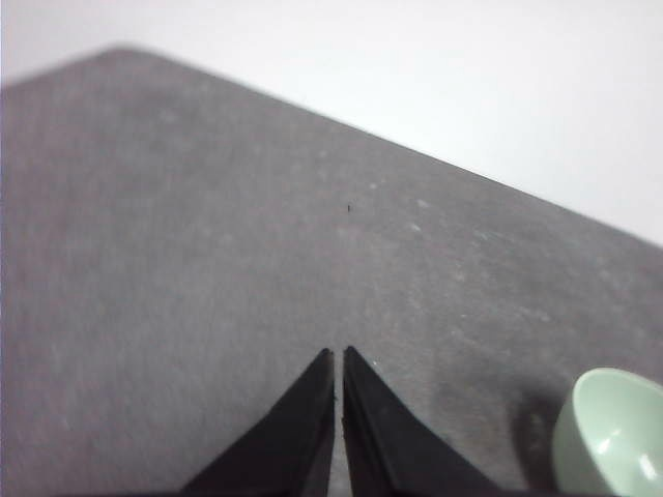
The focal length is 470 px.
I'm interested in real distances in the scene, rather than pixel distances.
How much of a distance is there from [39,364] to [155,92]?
1.324 ft

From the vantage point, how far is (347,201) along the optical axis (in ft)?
1.633

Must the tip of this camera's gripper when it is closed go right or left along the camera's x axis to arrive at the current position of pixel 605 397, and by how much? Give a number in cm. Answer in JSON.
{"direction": "right", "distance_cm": 17.2}

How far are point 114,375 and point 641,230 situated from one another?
0.836 meters

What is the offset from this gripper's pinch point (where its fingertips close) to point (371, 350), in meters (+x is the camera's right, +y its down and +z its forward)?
(0.021, 0.039, 0.197)

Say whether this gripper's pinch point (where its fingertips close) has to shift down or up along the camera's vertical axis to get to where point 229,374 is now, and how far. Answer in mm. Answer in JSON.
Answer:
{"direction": "down", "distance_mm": 40}

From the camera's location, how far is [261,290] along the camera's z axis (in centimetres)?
32.9

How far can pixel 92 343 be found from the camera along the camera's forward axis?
24.7 cm

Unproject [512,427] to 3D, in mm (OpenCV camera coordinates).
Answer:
(113, 117, 310)

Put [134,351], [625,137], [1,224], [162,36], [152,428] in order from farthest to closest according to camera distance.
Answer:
[625,137] → [162,36] → [1,224] → [134,351] → [152,428]

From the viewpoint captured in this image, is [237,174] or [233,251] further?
[237,174]

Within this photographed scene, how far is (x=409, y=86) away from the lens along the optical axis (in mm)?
685

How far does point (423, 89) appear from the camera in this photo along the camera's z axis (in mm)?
686

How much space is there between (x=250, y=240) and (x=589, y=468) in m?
0.266

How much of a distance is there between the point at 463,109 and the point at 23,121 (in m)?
0.551

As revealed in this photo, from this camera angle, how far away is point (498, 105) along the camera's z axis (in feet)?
2.270

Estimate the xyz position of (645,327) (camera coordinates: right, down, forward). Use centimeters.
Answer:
(33.3, 8.6, 51.3)

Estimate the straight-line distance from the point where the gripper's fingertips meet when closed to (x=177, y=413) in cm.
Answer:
14.4

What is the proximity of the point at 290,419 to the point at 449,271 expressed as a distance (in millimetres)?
386

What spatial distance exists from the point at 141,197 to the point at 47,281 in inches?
4.54

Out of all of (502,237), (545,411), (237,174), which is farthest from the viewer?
(502,237)

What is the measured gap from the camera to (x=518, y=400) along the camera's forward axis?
335mm

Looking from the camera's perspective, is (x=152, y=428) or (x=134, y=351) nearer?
(x=152, y=428)

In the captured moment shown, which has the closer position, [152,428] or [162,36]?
[152,428]

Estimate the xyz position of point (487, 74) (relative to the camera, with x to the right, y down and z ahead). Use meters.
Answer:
(0.210, -0.249, 0.670)

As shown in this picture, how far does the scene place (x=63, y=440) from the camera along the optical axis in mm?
202

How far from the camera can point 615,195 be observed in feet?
2.491
